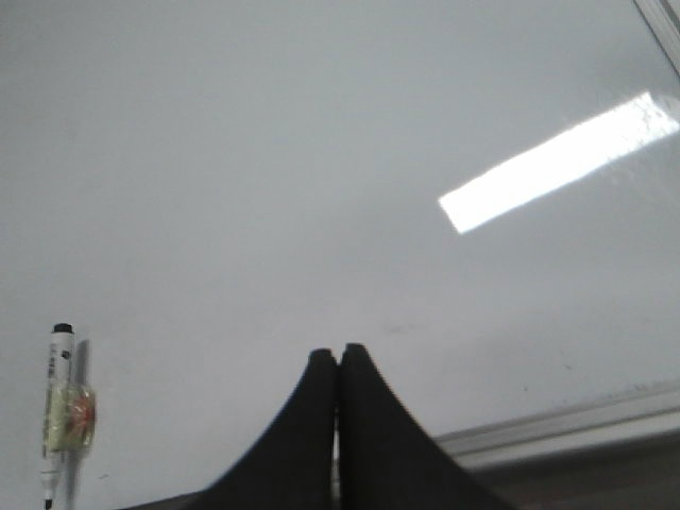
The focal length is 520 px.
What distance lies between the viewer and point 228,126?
1.344 ft

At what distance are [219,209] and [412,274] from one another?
0.556ft

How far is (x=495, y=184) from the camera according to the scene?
28.7 centimetres

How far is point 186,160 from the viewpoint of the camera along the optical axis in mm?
425

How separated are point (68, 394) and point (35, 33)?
448 mm

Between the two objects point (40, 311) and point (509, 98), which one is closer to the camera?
point (509, 98)

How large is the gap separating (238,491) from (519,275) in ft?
0.747

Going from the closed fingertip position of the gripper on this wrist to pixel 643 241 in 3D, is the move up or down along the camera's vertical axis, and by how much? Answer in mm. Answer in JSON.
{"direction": "up", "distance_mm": 33}

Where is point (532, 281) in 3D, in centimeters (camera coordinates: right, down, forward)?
(9.5, 1.9, 26.3)

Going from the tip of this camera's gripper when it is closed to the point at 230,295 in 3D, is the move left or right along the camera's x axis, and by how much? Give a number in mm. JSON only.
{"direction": "left", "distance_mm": 81}

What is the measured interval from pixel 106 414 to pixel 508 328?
0.307 metres

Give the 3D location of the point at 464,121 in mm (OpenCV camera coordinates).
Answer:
(71, -72, 307)

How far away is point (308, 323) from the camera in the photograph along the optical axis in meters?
0.326

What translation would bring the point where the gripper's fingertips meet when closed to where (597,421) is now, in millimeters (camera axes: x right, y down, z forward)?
(110, 46, 113)

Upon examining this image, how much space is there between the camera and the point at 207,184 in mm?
406

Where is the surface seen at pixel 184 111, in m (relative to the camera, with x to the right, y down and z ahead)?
(-0.135, -0.112, 0.440)

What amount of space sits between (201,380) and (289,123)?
7.54 inches

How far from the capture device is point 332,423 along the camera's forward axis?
3.30 inches

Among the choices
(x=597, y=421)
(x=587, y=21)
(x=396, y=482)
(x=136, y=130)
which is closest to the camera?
(x=396, y=482)

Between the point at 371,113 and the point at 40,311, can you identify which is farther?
the point at 40,311

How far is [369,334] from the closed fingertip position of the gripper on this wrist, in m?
0.187

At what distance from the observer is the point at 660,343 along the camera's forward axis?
0.228 metres

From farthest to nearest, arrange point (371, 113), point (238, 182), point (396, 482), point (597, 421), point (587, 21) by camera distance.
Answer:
point (238, 182) > point (371, 113) > point (587, 21) > point (597, 421) > point (396, 482)

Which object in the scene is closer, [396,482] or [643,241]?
[396,482]

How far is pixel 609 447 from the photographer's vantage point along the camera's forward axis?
0.751 feet

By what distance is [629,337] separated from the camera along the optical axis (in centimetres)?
23.5

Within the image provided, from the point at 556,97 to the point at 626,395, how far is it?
15.5 cm
